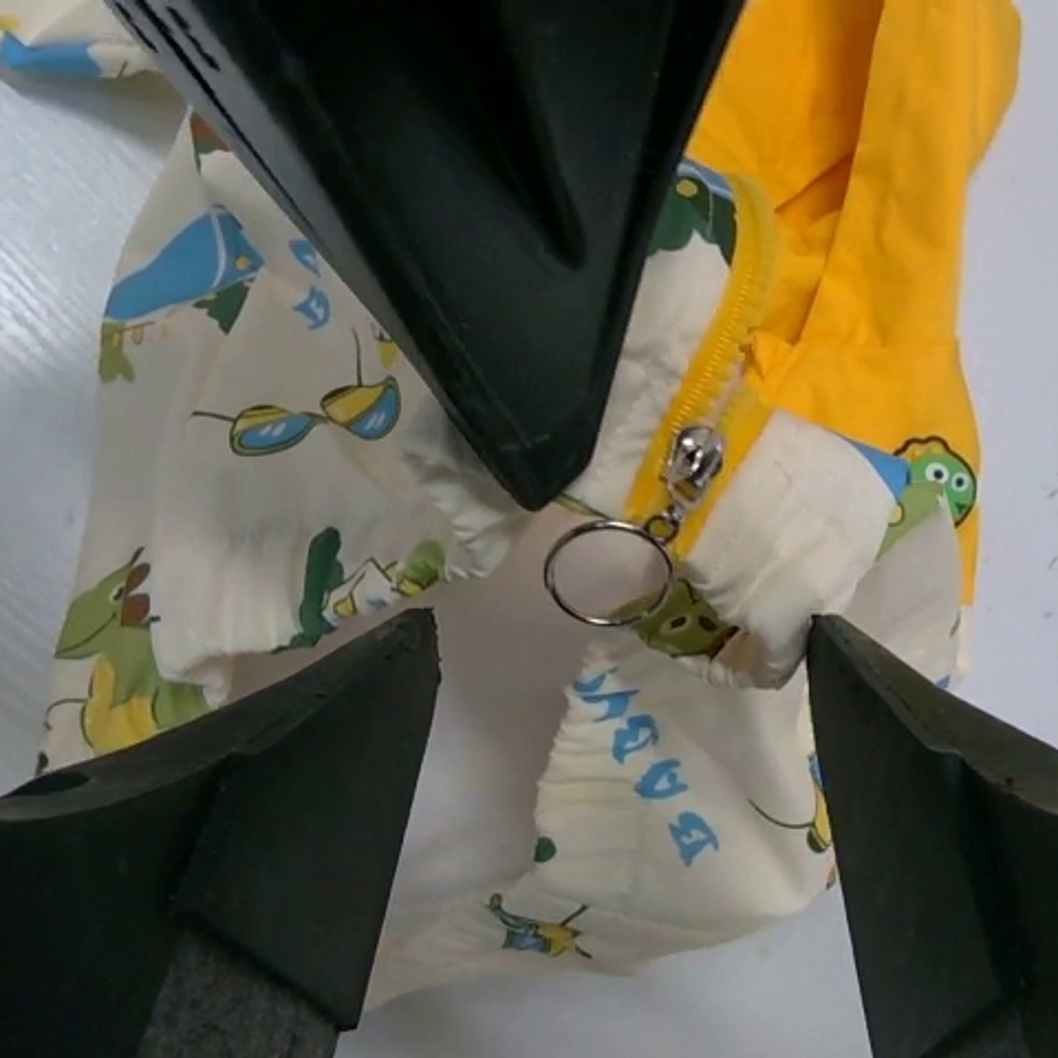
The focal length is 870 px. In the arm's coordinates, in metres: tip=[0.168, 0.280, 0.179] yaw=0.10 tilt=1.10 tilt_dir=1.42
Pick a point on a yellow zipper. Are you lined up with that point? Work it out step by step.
Yellow zipper: at (713, 397)
Spot straight below the gripper: (423, 652)
Offset right in the image ≈ 0.008 m
Offset up in the image ≈ 0.037 m
Image right, in the arm's axes = (cos(yaw), sin(yaw)) = (cos(0.10), sin(0.10)) = (0.995, 0.100)
Image up, in the arm's axes = (-sin(yaw), cos(yaw)) = (-0.100, 0.995)
Move = offset right × image right + offset up × image up = 0.008 × (0.995, 0.100) + 0.037 × (-0.100, 0.995) = (0.004, 0.038) m
Goal = tip + move = (0.168, 0.280) + (0.004, 0.038) = (0.172, 0.318) m
Distance to move = √(0.004² + 0.038²) = 0.038 m
Lined up (within 0.02 m)? 0.038 ≥ 0.02, so no
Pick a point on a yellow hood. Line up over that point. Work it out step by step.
Yellow hood: at (860, 109)
Spot straight below the gripper: (423, 652)
Offset right in the image ≈ 0.185 m
Offset up in the image ≈ 0.256 m
Image right, in the arm's axes = (cos(yaw), sin(yaw)) = (cos(0.10), sin(0.10)) = (0.995, 0.100)
Image up, in the arm's axes = (-sin(yaw), cos(yaw)) = (-0.100, 0.995)
Move = offset right × image right + offset up × image up = 0.185 × (0.995, 0.100) + 0.256 × (-0.100, 0.995) = (0.158, 0.273) m
Goal = tip + move = (0.168, 0.280) + (0.158, 0.273) = (0.326, 0.553) m
Distance to move = √(0.158² + 0.273²) = 0.315 m
Lined up to begin with (within 0.02 m)? 0.315 ≥ 0.02, so no
